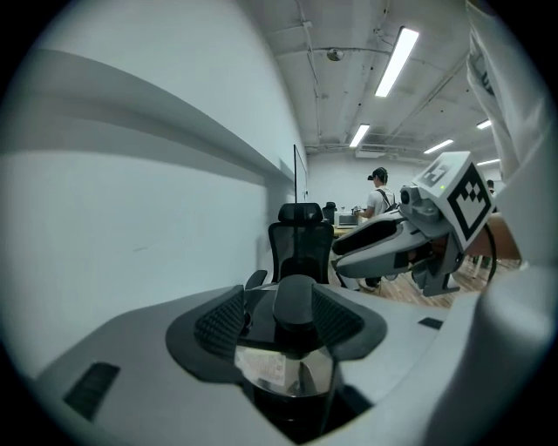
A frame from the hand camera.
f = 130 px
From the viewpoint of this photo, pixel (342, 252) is 0.181 m away.
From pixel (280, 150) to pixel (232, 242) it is 0.994 m.
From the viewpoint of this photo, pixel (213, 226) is 0.609 m away.
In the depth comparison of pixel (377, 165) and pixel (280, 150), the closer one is pixel (280, 150).
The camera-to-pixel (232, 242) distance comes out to 0.759 m.
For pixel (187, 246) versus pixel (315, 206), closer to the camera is pixel (187, 246).
